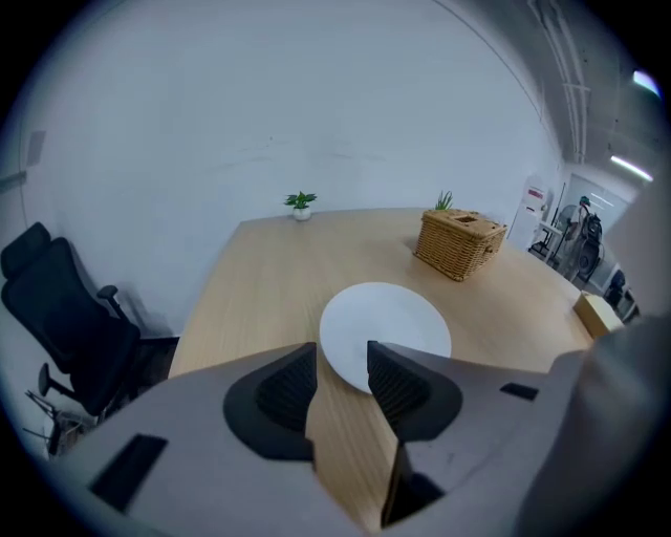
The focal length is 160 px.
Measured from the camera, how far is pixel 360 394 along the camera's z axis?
12.0cm

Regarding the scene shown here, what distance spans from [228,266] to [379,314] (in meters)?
0.297

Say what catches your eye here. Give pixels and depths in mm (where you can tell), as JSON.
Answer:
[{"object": "plate", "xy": [393, 326], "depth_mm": 179}, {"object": "black chair", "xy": [63, 326]}]

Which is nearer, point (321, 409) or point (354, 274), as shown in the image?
point (321, 409)

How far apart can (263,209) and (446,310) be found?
2.096 feet

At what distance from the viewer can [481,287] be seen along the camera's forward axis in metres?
0.242

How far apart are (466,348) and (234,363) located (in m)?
0.231

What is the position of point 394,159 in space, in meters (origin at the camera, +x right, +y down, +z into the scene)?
(0.251, -0.480, 0.614)

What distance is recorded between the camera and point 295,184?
551 mm

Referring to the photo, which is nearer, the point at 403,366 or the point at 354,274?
the point at 403,366

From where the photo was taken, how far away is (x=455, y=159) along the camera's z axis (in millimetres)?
696

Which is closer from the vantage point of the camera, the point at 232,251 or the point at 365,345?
the point at 365,345

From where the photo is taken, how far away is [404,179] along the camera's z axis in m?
0.674

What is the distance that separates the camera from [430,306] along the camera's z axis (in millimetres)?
197

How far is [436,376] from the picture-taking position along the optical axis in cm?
5.0

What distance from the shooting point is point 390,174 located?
643mm

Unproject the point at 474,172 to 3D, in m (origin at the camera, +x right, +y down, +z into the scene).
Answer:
(0.918, -0.637, 0.782)

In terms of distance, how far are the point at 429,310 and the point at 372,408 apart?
139 millimetres
